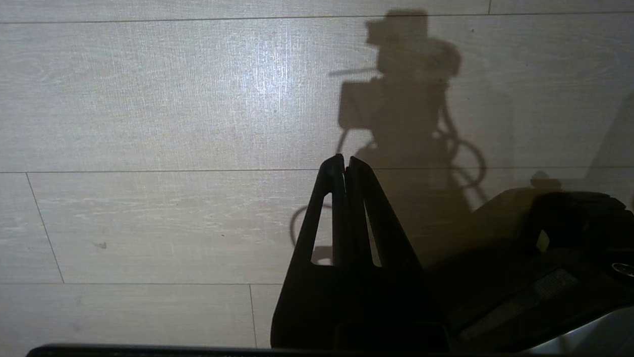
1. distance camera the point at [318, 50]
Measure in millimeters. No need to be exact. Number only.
412
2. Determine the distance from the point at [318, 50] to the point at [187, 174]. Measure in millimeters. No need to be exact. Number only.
250
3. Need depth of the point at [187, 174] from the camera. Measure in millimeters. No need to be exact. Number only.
471
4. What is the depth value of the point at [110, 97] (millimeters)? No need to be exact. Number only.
436
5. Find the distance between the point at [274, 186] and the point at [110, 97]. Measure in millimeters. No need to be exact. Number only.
249
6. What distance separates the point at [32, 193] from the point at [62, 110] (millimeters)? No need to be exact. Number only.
148
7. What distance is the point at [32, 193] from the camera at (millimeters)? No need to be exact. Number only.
489
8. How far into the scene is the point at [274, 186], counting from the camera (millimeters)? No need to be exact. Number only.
474
